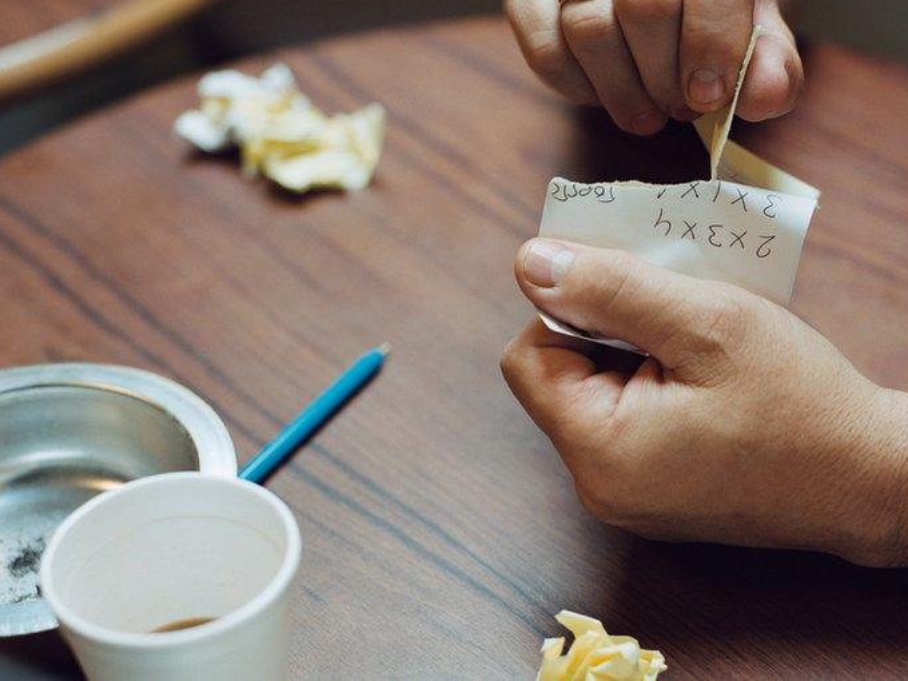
What gripper opening do I need for the white paper cup?
A. 7 centimetres
B. 24 centimetres
C. 13 centimetres
A.
How long does the crumpled yellow paper located at 283,130 measure from end to end?
A. 12 centimetres
B. 17 centimetres
C. 8 centimetres
D. 6 centimetres
C.
I'm wondering whether the folded paper located at 695,218 is less wide than 10 centimetres.
A. Yes
B. No
A.
